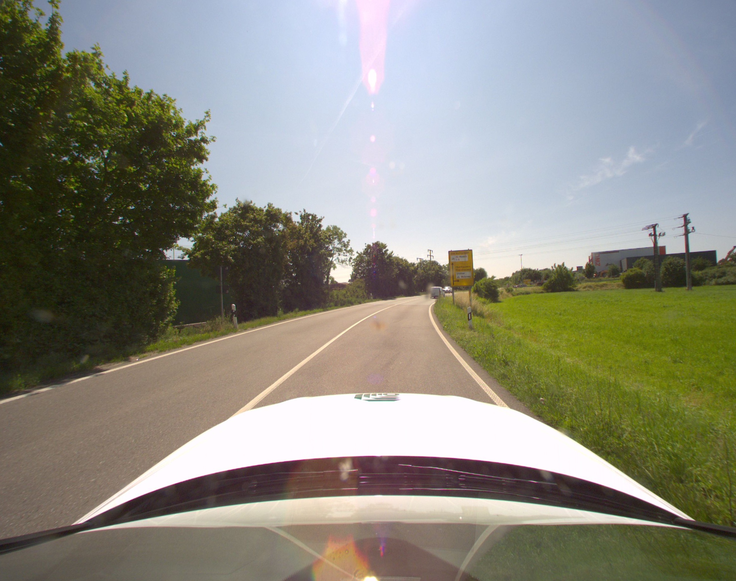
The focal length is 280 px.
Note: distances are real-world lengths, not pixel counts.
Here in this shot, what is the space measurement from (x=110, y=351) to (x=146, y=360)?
1.32m

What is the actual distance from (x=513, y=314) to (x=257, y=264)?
21952 mm

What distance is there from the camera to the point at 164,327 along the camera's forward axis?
9285 mm

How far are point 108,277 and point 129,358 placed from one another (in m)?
4.09

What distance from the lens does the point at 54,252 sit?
6398 mm

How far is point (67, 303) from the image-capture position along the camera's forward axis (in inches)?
271

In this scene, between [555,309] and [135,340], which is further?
[555,309]

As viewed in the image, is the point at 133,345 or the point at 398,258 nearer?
the point at 133,345

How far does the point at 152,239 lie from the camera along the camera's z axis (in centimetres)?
901

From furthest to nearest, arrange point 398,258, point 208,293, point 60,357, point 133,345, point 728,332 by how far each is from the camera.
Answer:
point 398,258, point 208,293, point 728,332, point 133,345, point 60,357

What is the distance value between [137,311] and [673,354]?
56.4ft

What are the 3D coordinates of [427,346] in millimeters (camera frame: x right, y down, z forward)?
(1471, 1532, 7447)

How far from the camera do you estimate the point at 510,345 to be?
708 centimetres

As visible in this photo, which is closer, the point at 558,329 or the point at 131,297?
the point at 131,297

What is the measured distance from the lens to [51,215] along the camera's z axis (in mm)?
6465

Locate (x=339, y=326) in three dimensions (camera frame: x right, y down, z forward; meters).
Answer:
(-1.43, 1.56, 11.68)

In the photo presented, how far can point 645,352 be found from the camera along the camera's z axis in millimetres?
10089

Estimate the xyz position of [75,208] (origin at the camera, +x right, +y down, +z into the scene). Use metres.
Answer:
(-7.57, -2.02, 7.00)

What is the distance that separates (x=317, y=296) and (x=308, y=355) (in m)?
17.6

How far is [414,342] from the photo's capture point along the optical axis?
805cm

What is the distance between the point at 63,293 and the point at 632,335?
67.6ft

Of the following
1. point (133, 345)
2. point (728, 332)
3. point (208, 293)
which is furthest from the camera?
point (208, 293)

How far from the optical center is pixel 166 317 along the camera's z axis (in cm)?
982
